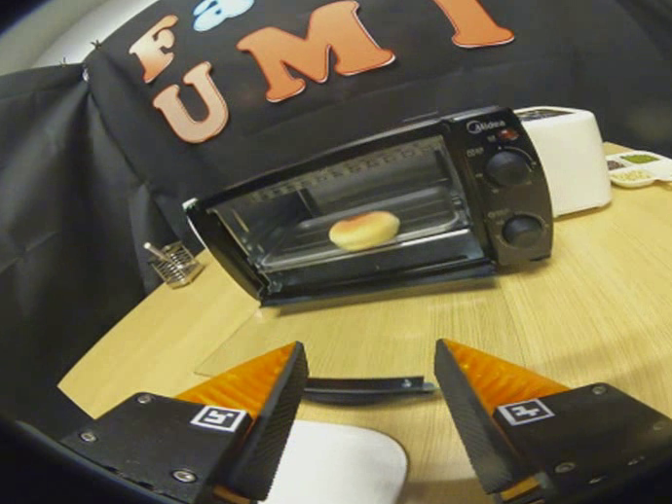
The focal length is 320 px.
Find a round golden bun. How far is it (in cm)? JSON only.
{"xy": [364, 230], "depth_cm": 30.7}
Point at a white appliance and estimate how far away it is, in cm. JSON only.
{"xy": [575, 157], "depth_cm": 27.0}
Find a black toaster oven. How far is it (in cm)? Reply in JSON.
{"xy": [504, 185], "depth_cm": 21.8}
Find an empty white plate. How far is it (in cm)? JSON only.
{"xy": [339, 469], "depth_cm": 15.1}
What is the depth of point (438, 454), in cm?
14.8
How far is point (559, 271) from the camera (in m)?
0.246
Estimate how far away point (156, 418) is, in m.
0.062
